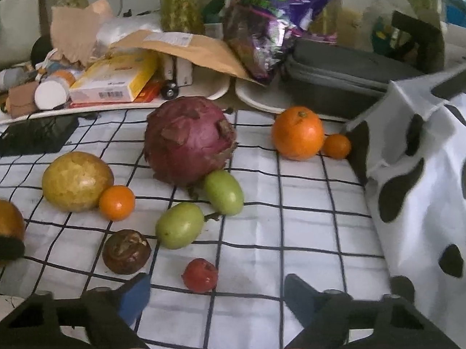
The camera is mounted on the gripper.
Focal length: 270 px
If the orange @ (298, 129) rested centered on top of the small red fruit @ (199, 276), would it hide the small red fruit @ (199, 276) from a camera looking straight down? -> Yes.
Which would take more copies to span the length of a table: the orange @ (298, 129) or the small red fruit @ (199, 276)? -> The small red fruit.
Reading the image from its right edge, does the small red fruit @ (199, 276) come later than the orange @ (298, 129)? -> Yes.
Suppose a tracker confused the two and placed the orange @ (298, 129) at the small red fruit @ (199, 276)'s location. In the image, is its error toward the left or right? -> Left.
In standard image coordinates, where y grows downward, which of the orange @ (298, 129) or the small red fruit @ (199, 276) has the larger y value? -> The small red fruit.
